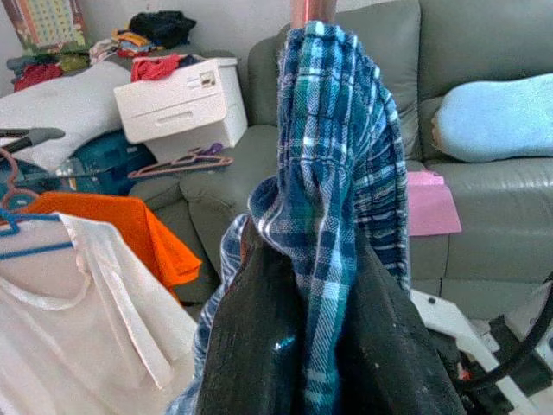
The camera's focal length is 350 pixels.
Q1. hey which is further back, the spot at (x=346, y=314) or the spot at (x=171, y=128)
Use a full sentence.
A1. Comparing how far the spot at (x=346, y=314) and the spot at (x=171, y=128) are from the camera, the farther is the spot at (x=171, y=128).

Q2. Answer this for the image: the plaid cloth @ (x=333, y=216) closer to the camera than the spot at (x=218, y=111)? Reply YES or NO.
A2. YES

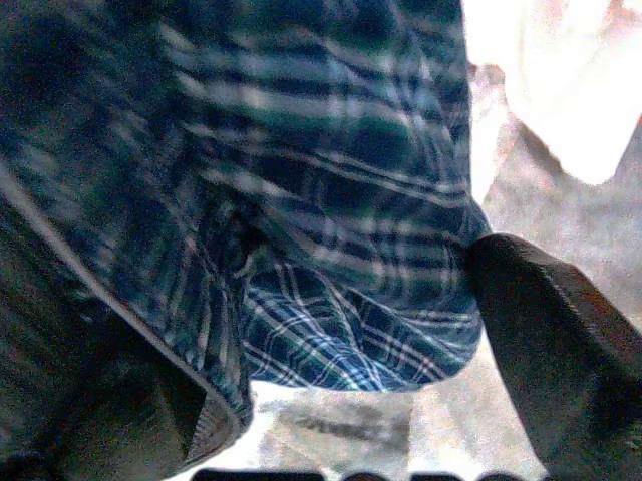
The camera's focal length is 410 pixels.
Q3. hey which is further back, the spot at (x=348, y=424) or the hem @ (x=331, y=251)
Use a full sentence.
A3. Comparing how far the spot at (x=348, y=424) and the hem @ (x=331, y=251) are from the camera, the farther is the spot at (x=348, y=424).

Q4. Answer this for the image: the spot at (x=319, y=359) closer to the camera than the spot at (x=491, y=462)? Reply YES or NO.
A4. YES

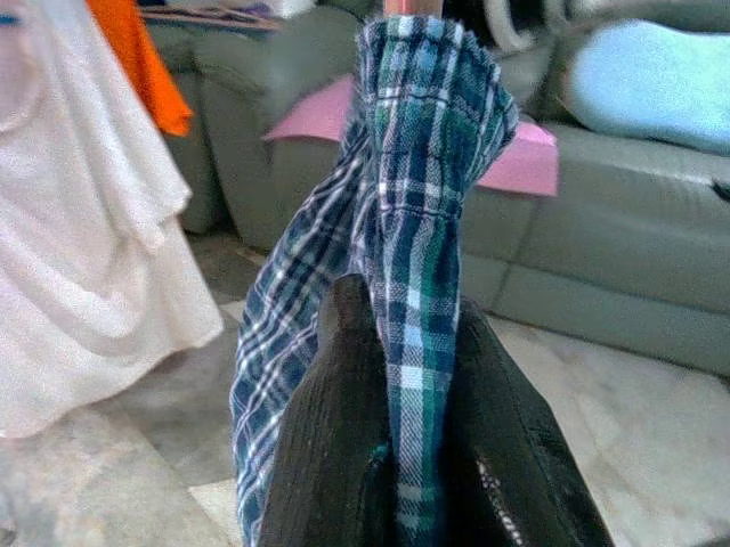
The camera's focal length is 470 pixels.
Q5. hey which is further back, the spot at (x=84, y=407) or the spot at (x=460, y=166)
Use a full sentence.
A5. Comparing how far the spot at (x=84, y=407) and the spot at (x=460, y=166) are from the camera, the farther is the spot at (x=84, y=407).

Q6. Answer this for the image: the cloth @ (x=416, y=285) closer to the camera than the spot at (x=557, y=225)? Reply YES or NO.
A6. YES

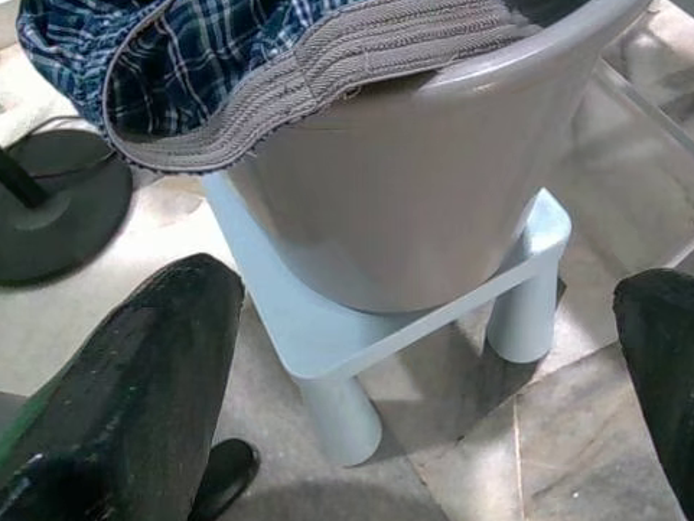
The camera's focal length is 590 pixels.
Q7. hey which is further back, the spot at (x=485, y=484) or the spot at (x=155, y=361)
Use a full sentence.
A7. Comparing how far the spot at (x=485, y=484) and the spot at (x=155, y=361) are from the camera, the farther is the spot at (x=485, y=484).

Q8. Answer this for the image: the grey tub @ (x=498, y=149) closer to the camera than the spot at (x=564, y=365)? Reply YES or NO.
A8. YES

